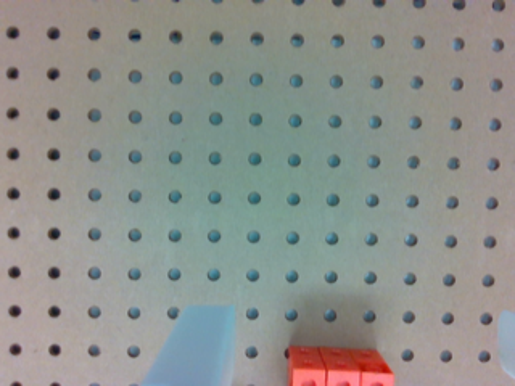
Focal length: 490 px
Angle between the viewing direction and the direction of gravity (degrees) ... 3
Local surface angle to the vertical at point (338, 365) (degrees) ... 0
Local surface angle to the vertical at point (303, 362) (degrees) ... 0
